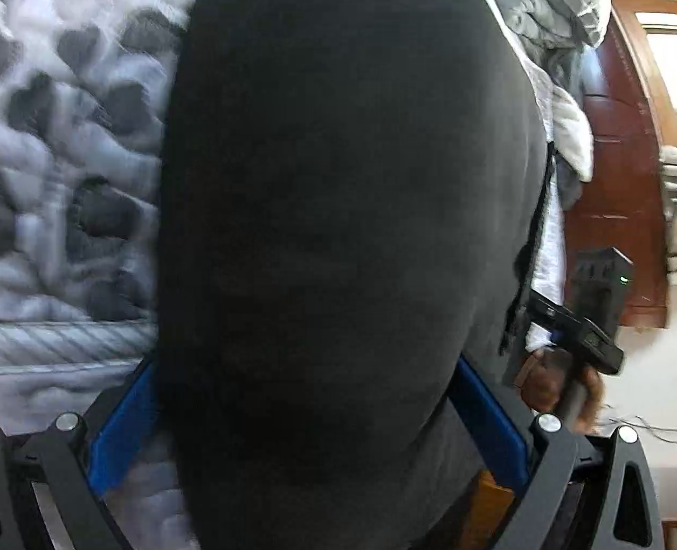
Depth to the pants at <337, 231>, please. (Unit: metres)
0.075 metres
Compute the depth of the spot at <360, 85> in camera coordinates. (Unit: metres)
0.070 metres
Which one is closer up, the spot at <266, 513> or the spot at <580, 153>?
The spot at <266, 513>
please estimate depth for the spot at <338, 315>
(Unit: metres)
0.077 metres
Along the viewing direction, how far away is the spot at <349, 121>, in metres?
0.071 metres
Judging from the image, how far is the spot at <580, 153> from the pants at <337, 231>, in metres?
1.210 metres
